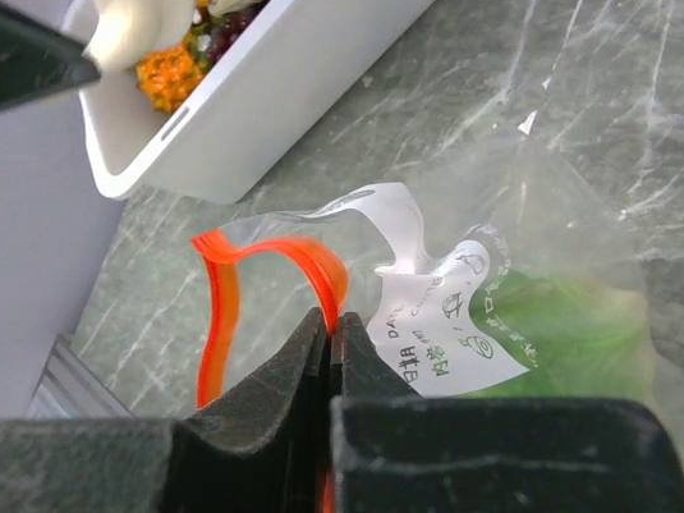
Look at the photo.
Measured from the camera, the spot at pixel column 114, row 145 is 54.9 centimetres away.
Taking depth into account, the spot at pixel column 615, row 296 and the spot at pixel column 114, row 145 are 46.6 centimetres apart.
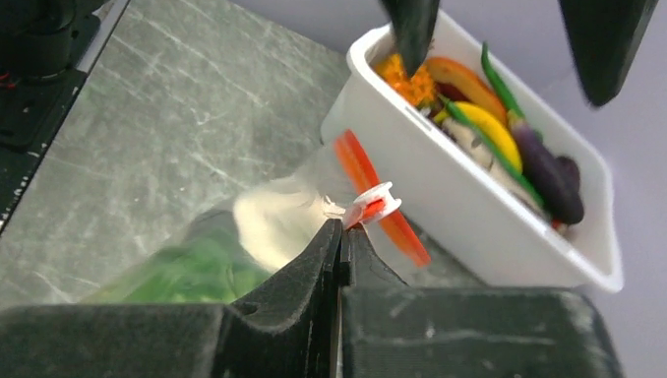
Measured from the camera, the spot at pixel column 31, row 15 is 33.4 centimetres away.
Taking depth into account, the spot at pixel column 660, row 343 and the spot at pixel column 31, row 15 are 76.2 centimetres apart.
